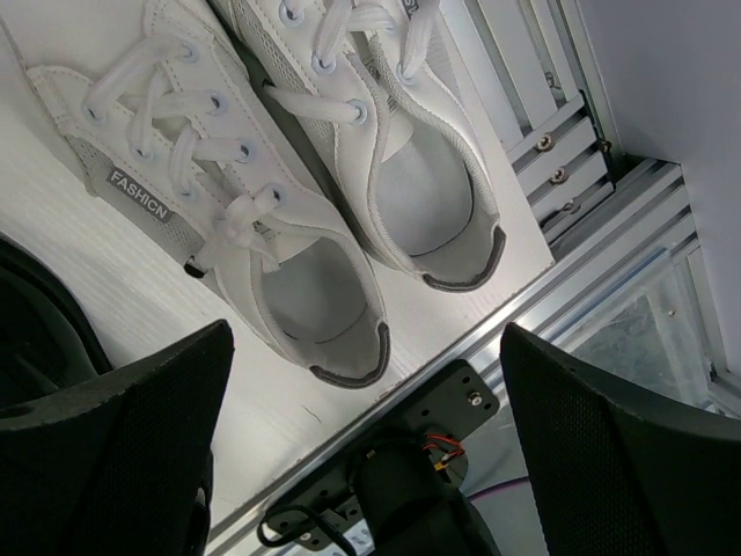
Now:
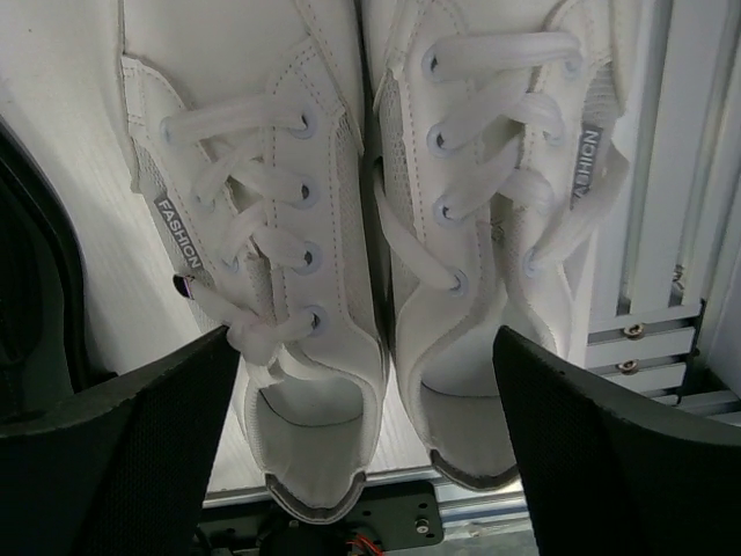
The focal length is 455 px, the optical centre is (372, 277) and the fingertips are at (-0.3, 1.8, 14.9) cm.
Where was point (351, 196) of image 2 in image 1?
[252, 98]
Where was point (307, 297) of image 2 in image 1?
[260, 180]
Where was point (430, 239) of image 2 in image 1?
[322, 89]
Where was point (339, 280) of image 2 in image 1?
[277, 158]
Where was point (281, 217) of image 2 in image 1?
[208, 127]
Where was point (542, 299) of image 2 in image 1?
[428, 99]
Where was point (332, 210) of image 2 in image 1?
[243, 108]
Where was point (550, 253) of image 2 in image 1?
[412, 58]
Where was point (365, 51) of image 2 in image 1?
out of view
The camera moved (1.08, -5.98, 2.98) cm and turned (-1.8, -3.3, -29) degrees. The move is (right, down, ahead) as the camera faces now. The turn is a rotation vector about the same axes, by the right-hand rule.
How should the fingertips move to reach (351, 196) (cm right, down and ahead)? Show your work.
Same point in image 1: (252, 98)
Lens distortion: small
Corrected for the turn = (252, 98) rotated by (1.8, 3.3, 29) degrees = (382, 54)
Parallax in y = 54 - 196 = -142 px
Pixels from centre = 54 - 277 = -223 px
Depth = (focal length × move down - pixels from centre × move ahead) / parallax = (455 × (-5.98) - (-223) × 2.98) / (-142) = (-2720.9 - (-664.54)) / (-142) = -2056.36 / (-142) = 14.5 cm
Right of the camera = (x - centre x) × depth / focal length = (351 - 372) × 14.5 / 455 = -0.7 cm
Down from the camera = (y - centre y) × depth / focal length = (196 - 277) × 14.5 / 455 = -2.6 cm
From the fingertips = (right, down, depth) - fingertips = (-0.7, -2.6, 14.5) - (-0.3, 1.8, 14.9) = (-0.4, -4.4, -0.4) cm
Between the fingers? no
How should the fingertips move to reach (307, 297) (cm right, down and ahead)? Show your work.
Same point in image 1: (260, 180)
Lens distortion: small
Corrected for the turn = (260, 180) rotated by (1.8, 3.3, 29) degrees = (350, 131)
Parallax in y = 131 - 297 = -166 px
Pixels from centre = 131 - 277 = -146 px
Depth = (focal length × move down - pixels from centre × move ahead) / parallax = (455 × (-5.98) - (-146) × 2.98) / (-166) = (-2720.9 - (-435.08)) / (-166) = -2285.82 / (-166) = 13.8 cm
Right of the camera = (x - centre x) × depth / focal length = (307 - 372) × 13.8 / 455 = -2.0 cm
Down from the camera = (y - centre y) × depth / focal length = (297 - 277) × 13.8 / 455 = 0.6 cm
From the fingertips = (right, down, depth) - fingertips = (-2.0, 0.6, 13.8) - (-0.3, 1.8, 14.9) = (-1.7, -1.2, -1.1) cm
Between the fingers? maybe
